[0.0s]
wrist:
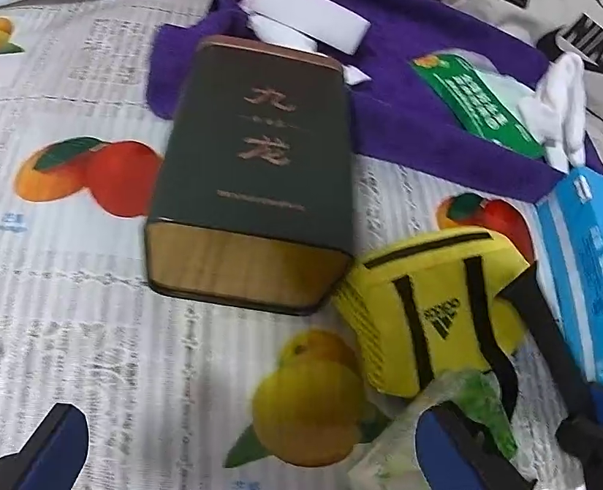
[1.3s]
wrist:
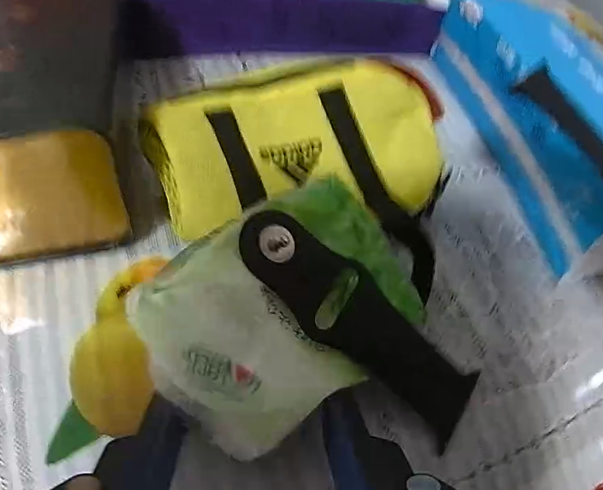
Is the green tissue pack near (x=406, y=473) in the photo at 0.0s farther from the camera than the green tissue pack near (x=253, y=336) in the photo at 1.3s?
Yep.
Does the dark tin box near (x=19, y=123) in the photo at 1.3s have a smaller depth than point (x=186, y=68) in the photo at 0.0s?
Yep.
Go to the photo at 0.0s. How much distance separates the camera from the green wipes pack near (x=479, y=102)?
13.1 in.
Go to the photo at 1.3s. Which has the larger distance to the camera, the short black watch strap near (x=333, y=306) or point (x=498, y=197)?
Point (x=498, y=197).
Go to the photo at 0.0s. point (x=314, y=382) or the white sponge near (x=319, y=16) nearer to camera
Point (x=314, y=382).
